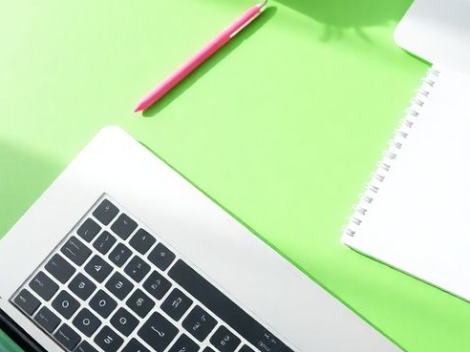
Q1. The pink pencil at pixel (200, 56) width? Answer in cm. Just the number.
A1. 1

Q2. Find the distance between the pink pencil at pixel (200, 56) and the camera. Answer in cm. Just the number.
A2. 124

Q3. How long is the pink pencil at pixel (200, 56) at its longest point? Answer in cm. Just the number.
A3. 15

